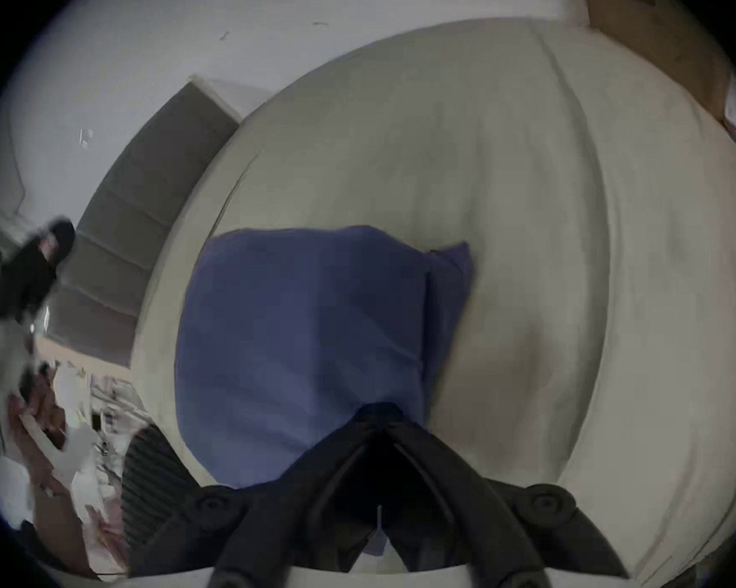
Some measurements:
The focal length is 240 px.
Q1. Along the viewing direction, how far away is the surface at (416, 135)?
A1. 17.3 cm

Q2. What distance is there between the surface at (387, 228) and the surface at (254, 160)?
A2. 35.2 cm

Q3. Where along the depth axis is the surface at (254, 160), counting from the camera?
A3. 35.3 cm

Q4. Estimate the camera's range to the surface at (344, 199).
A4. 18.0 cm

